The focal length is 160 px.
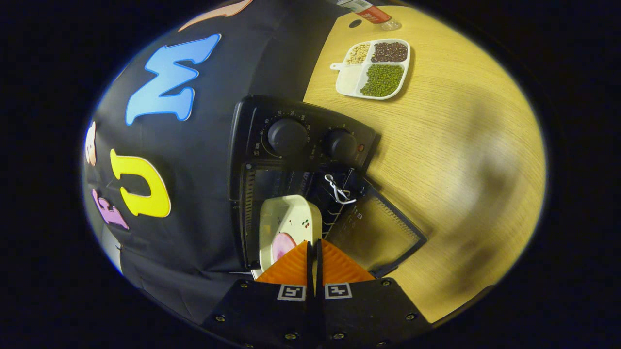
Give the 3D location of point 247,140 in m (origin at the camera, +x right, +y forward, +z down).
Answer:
(-0.058, 0.127, -0.038)

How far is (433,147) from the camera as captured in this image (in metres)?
0.133

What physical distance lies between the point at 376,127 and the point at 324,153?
10.3cm

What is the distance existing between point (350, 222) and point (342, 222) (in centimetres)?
1.5

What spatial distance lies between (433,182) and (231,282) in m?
1.105

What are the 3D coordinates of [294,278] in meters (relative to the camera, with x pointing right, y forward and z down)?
(-0.011, 0.078, 0.072)

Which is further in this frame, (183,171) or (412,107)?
(183,171)

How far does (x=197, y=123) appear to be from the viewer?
318 millimetres

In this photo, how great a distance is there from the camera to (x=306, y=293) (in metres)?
0.060

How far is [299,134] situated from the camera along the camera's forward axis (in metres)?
0.133

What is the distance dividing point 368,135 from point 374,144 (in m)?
0.033

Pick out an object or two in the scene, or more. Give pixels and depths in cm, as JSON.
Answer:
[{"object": "oven", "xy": [295, 146], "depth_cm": 13.8}]

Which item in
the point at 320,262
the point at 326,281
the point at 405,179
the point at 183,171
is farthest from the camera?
the point at 183,171

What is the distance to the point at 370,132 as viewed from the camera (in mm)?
182

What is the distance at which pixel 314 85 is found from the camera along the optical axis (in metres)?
0.349

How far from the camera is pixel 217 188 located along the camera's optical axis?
0.457 m

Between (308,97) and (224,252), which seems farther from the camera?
(224,252)

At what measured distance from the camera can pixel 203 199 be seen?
1.504ft
